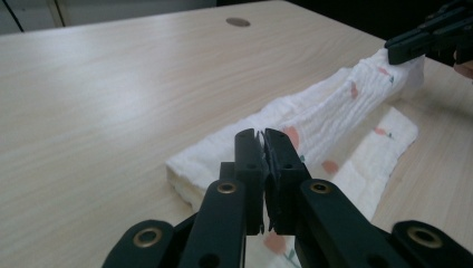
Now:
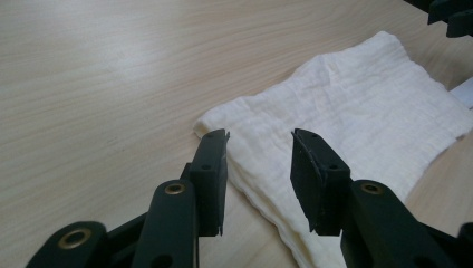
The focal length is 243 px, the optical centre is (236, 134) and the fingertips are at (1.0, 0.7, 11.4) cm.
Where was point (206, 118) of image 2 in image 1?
[175, 163]
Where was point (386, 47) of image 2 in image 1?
[345, 79]
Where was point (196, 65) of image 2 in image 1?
[174, 117]
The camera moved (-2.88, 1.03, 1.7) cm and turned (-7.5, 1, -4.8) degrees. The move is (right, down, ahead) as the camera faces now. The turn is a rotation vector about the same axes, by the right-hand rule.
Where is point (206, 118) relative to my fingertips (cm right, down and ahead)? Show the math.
Match in image 1: (175, 163)
Lens distortion: small
Corrected for the turn = (175, 163) rotated by (7.5, -1, 4.8) degrees = (170, 126)
Disparity in x = 170 - 206 = -36 px
Pixels from centre = 170 - 236 = -66 px
Depth = (focal length · move right - pixels from centre · move ahead) / disparity = (243 · (-2.88) - (-66) · 1.7) / (-36) = (-699.84 - (-112.2)) / (-36) = -587.64 / (-36) = 16.3 cm
Right of the camera = (x - centre x) · depth / focal length = (206 - 236) · 16.3 / 243 = -2.0 cm
Down from the camera = (y - centre y) · depth / focal length = (118 - 134) · 16.3 / 243 = -1.1 cm
From the fingertips = (right, down, depth) - fingertips = (-2.0, -1.1, 16.3) - (1.0, 0.7, 11.4) = (-3.0, -1.8, 4.9) cm
Between the fingers? no
